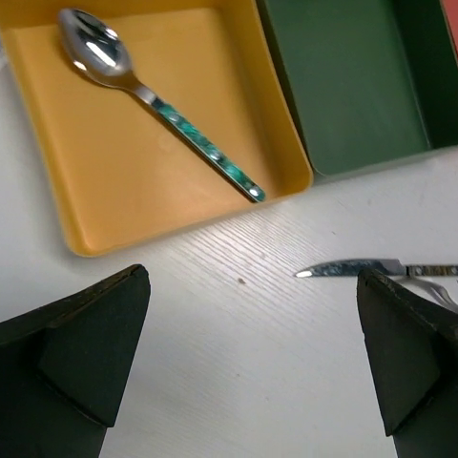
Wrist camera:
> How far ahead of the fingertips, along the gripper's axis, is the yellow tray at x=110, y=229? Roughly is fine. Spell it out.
Eleven centimetres.
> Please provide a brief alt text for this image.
A robotic gripper is positioned above a light tabletop with cutlery and colored trays.
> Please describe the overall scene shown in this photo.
The photo shows a pale tabletop viewed from above, with the dark fingers of a gripper at the lower left and right. A yellow-orange tray holding a spoon with a green patterned handle sits at the upper left, beside a dark green tray. A knife and part of another metal utensil lie on the table at the right.
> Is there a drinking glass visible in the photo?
No, there is not.
